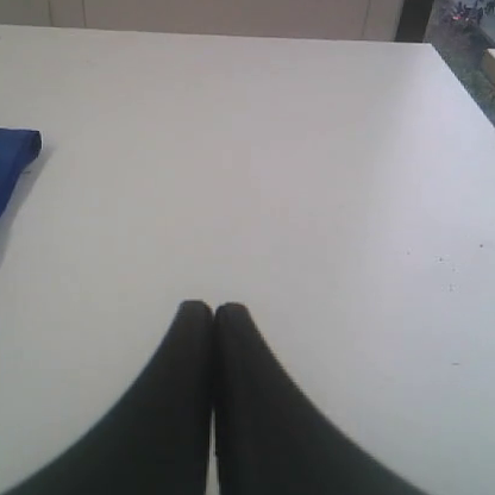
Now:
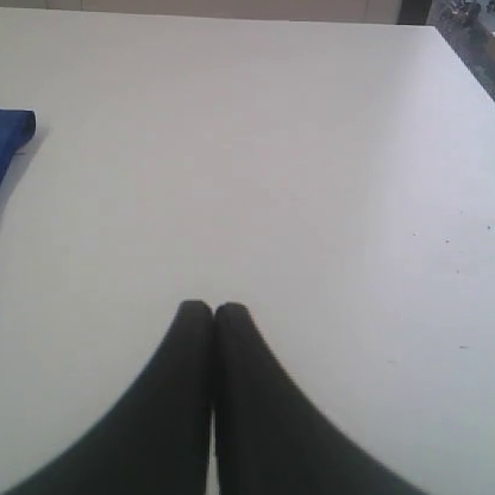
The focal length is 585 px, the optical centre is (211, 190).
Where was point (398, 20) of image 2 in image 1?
[396, 32]
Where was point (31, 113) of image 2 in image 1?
[37, 133]
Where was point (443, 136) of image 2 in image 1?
[438, 151]
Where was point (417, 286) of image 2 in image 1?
[411, 301]
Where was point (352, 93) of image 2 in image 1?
[350, 108]
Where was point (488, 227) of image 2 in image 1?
[481, 243]
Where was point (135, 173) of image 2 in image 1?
[137, 190]
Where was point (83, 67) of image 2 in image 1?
[87, 84]
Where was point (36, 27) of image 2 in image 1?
[40, 44]
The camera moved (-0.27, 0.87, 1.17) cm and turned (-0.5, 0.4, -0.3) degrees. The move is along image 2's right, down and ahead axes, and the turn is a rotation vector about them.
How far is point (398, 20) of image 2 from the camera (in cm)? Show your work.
In image 1: (396, 32)
Lens distortion: small
Corrected for the turn = (396, 32) rotated by (0.5, -0.4, 0.3) degrees = (393, 28)
Parallax in y = 28 - 20 = 8 px, too small to triangulate
Estimated depth ≈ 86.7 cm
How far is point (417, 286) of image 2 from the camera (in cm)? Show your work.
In image 1: (411, 301)
Lens distortion: small
Corrected for the turn = (411, 301) rotated by (0.5, -0.4, 0.3) degrees = (406, 296)
Parallax in x = 406 - 417 = -11 px
Pixels from centre = 406 - 211 = 195 px
Depth = (focal length * move right - pixels from centre * move ahead) / parallax = (585 * (-0.27) - 195 * 1.17) / (-11) = (-157.95 - 228.15) / (-11) = -386.1 / (-11) = 35.1 cm
